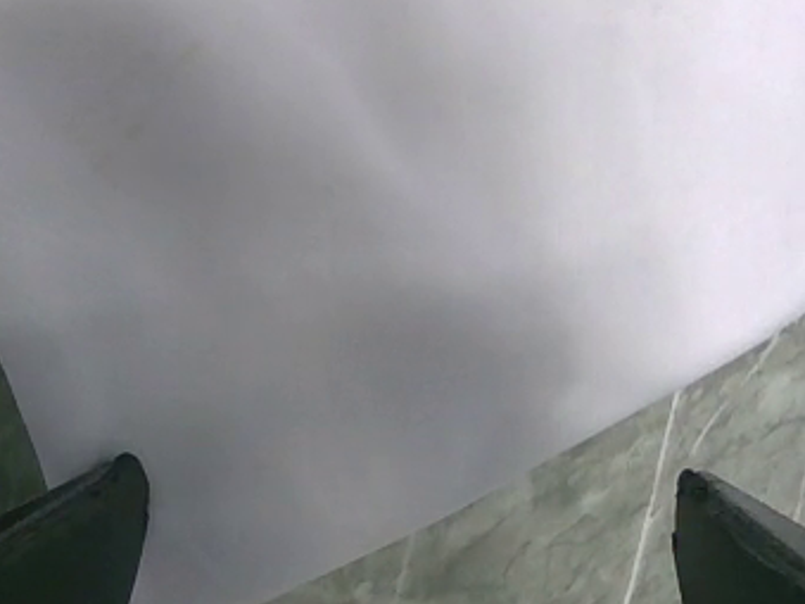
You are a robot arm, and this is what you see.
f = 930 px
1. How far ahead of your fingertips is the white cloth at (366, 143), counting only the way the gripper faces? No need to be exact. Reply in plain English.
6 cm in the pointing direction.
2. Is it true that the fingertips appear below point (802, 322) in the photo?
Yes.
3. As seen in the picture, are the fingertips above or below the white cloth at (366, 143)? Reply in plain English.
In the picture, the fingertips are below the white cloth at (366, 143).
